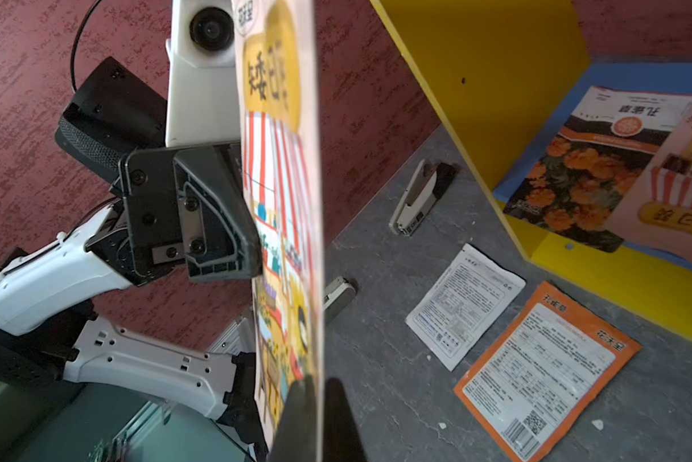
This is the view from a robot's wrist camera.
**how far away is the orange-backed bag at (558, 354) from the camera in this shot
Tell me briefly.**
Looks like 42.5 centimeters.

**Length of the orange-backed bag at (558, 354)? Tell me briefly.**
Around 16.9 centimeters long.

